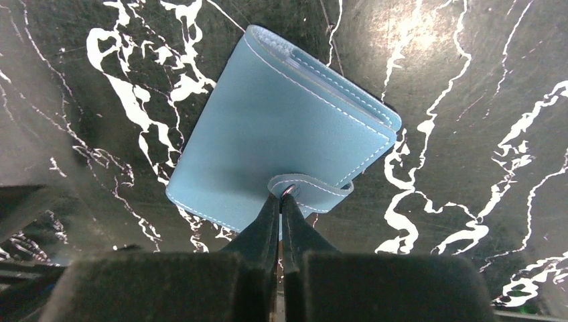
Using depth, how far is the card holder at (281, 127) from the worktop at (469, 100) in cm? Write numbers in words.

Eight centimetres

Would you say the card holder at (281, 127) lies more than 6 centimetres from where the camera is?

Yep

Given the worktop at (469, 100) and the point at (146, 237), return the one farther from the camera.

The point at (146, 237)

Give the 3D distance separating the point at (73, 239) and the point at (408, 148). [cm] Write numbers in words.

Twenty-six centimetres

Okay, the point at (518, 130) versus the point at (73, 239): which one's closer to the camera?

The point at (518, 130)

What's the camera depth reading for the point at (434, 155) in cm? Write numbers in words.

Fourteen centimetres

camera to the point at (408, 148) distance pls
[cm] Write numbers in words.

Fourteen centimetres

